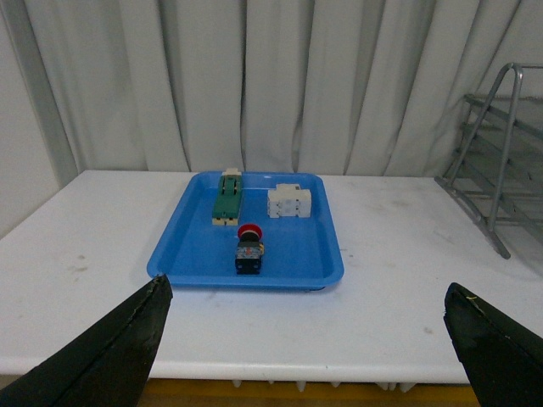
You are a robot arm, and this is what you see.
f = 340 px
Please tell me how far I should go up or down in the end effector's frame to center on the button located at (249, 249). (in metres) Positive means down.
0.219
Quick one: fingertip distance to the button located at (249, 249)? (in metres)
0.380
